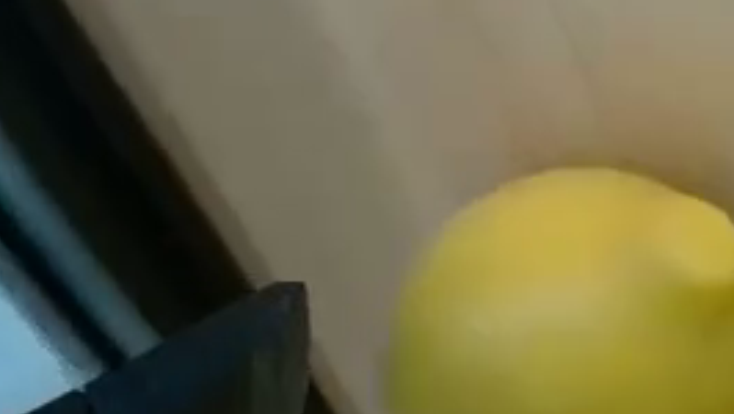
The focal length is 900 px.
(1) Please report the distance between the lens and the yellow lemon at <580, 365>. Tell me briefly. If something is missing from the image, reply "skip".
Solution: The depth of the yellow lemon at <580, 365> is 94 millimeters.
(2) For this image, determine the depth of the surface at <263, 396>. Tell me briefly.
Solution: The surface at <263, 396> is at a depth of 91 millimeters.
